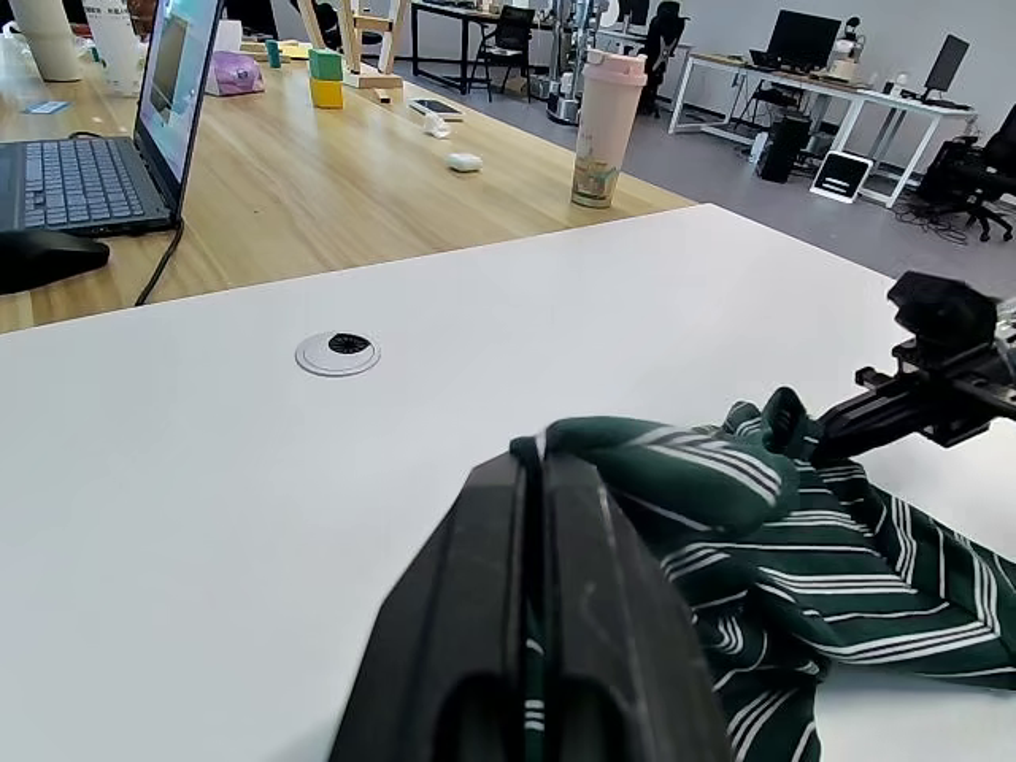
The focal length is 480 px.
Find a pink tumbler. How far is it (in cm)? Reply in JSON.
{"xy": [611, 129], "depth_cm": 65.2}
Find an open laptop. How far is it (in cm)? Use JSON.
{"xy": [96, 151], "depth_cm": 58.1}
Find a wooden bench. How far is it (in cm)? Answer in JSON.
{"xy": [367, 184], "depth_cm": 63.8}
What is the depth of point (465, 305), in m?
0.43
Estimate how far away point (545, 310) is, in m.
0.45
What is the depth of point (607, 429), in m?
0.10
